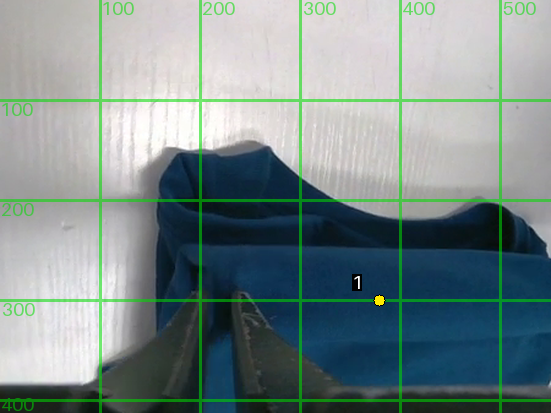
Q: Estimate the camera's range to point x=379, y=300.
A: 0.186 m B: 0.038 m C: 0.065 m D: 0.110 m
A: A
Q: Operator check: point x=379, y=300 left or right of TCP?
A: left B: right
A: B
